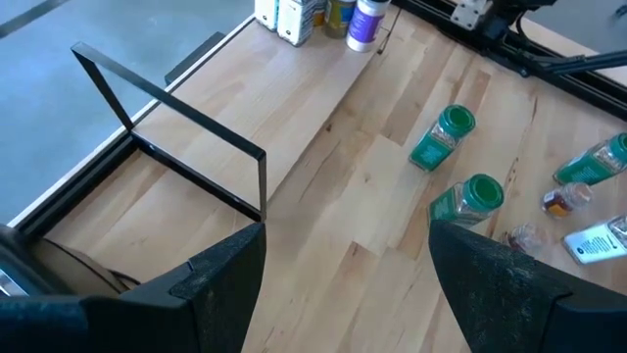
<question>Please state where the dark-lidded jar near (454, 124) is relative to the camera as three numbers (x, y, z) in inches, using axes x forward, y left, z up.</question>
<answer>(15.9, -7.0, 2.8)</answer>
